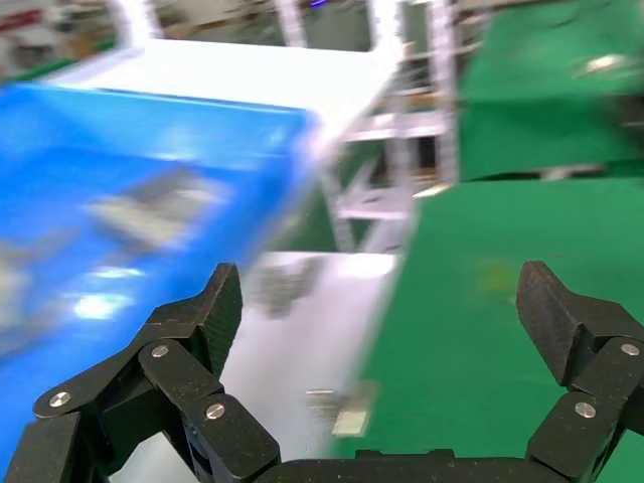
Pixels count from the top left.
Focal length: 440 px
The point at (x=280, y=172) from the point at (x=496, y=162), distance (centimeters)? 128.6 centimeters
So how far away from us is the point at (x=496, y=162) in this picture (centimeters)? 148.1 centimeters
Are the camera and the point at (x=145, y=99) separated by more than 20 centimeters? yes
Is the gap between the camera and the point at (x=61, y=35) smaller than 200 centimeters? no
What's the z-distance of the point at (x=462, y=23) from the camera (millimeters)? 2550 millimeters
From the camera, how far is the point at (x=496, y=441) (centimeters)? 44.9 centimeters
